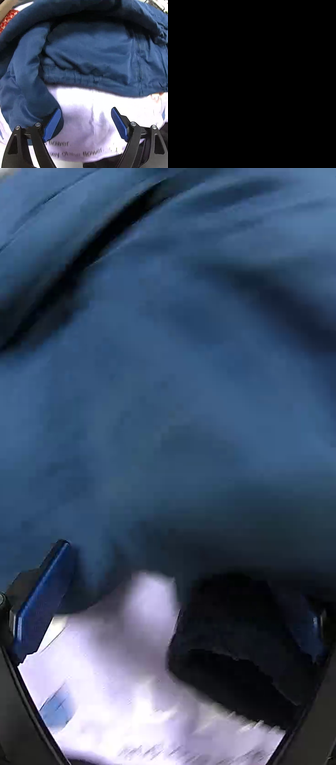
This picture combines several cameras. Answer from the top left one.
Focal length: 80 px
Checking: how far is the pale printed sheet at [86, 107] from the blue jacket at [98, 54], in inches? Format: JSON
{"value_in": 3.9}
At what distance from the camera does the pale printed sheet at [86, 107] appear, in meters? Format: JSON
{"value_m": 0.142}
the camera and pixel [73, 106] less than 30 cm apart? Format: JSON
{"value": true}
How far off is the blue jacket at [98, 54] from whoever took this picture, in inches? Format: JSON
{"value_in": 5.4}
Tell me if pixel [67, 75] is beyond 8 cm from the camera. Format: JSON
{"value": true}
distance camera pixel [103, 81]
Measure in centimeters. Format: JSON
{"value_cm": 13.8}
